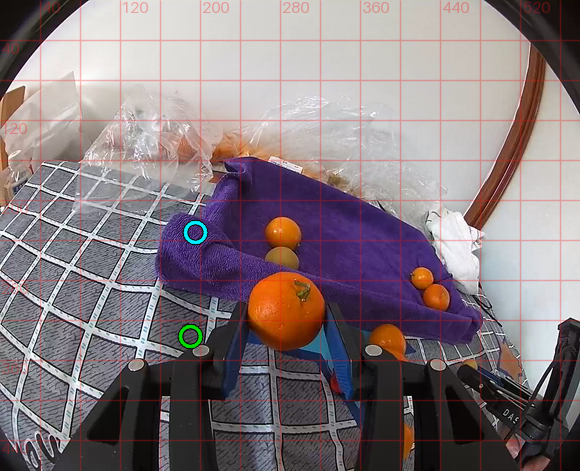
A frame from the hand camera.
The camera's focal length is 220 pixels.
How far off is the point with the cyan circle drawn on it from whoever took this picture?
Roughly 13.8 cm
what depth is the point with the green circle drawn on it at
Roughly 12.6 cm
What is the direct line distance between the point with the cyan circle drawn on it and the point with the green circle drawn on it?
Roughly 6.8 cm
